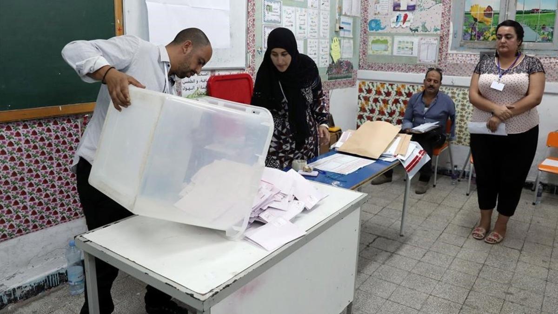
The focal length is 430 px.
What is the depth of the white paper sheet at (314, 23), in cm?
423.4
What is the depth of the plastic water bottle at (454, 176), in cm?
459.4
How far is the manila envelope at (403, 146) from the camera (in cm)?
288.1
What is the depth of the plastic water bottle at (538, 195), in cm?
389.5
